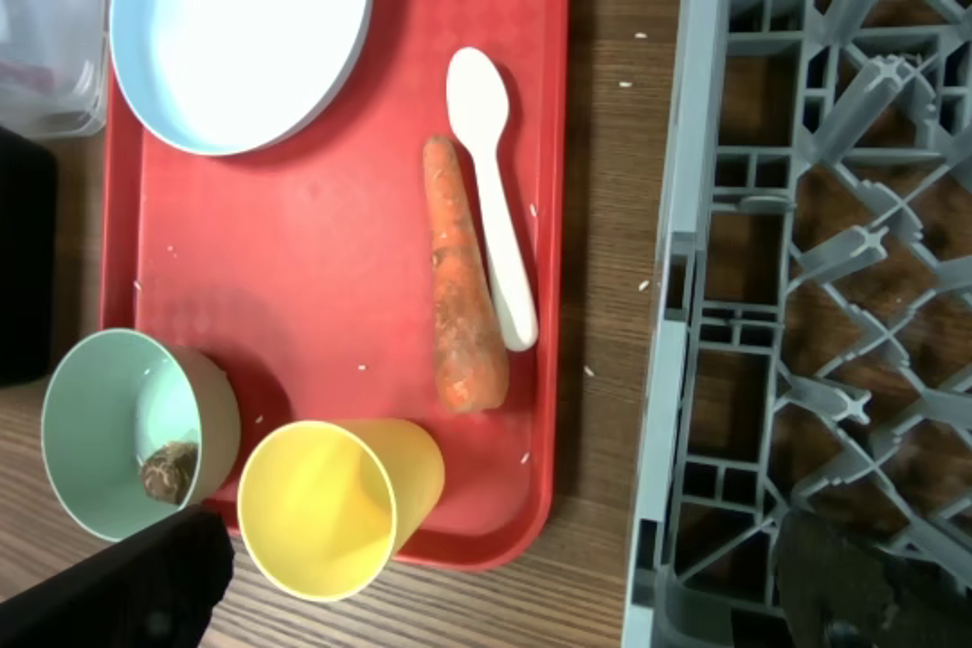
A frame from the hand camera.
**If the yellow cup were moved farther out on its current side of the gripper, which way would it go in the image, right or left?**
Left

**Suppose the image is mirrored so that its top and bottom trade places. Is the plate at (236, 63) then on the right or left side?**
Left

